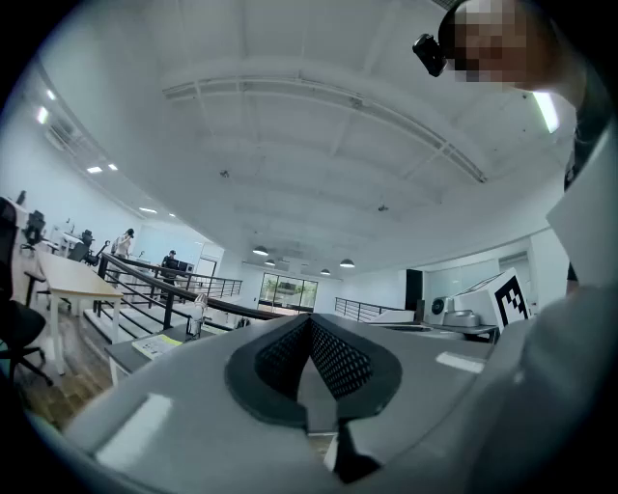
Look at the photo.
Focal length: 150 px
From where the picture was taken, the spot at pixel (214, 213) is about 387 centimeters away.
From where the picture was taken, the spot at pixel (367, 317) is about 533 centimeters away.
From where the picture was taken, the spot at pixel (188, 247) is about 501 centimeters away.
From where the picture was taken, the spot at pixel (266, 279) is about 744 centimeters away.
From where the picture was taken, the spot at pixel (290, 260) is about 749 centimeters away.
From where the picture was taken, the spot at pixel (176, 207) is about 238 centimeters away.
